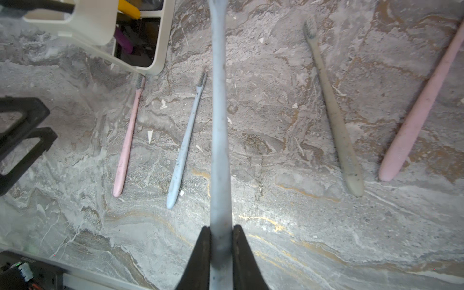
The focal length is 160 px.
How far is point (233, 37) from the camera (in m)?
0.214
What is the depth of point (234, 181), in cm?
21.5
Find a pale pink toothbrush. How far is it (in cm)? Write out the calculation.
Pixel: (119, 179)
Opposite edges: (116, 197), (141, 74)
Span in the image = √((141 - 116)² + (197 - 74)²) = 126 px
Real span ≈ 18.9 cm
Distance = focal length · real span / span in the image = 160 · 18.9 / 126 = 24.0 cm
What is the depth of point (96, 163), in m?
0.288
